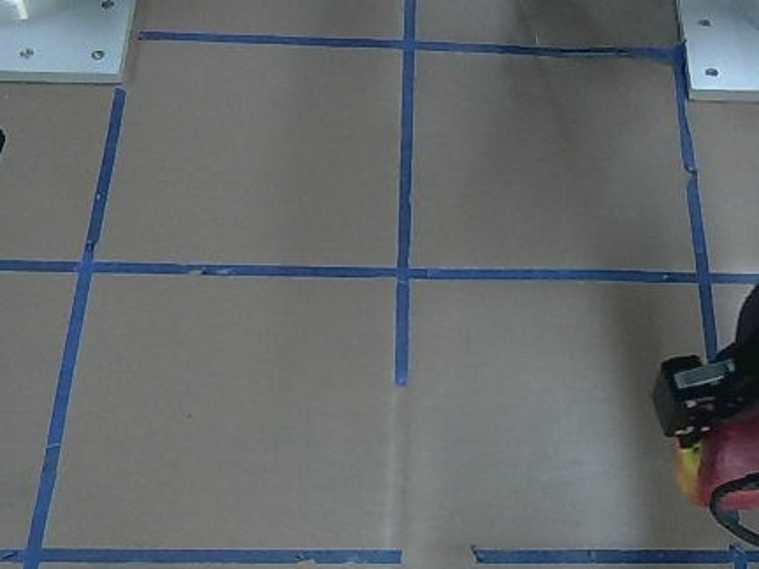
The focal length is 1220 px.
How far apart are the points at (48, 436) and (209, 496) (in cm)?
13.0
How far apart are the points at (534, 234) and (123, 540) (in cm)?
39.8
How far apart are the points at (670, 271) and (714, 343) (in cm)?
7.5
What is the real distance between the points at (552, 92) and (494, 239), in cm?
17.1
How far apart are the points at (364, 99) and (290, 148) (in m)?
0.079
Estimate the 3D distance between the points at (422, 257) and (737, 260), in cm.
25.4
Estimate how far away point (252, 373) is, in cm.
91.9
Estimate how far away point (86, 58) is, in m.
1.052
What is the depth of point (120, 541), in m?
0.848
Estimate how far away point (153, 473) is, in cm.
87.7
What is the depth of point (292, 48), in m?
1.087
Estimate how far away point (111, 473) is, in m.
0.873
